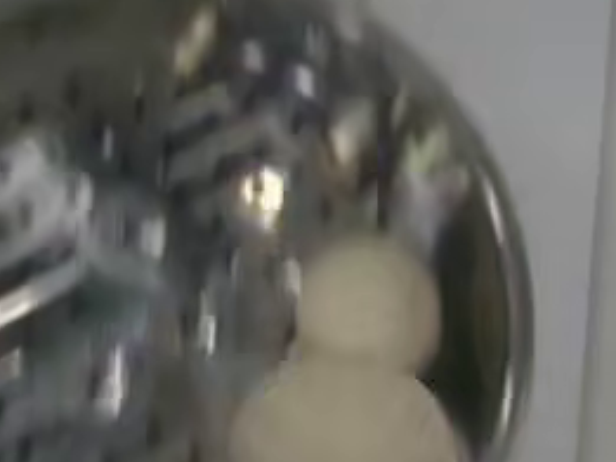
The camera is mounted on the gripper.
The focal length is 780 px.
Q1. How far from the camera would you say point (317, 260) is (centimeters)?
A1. 38.5 cm.

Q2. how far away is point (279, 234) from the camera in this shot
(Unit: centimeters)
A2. 39.9 cm.

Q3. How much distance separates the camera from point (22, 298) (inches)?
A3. 14.0 in.

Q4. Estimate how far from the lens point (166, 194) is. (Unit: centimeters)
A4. 38.9 cm.

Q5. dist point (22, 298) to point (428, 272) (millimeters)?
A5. 188 mm.

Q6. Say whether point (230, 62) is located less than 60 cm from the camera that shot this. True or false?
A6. True.

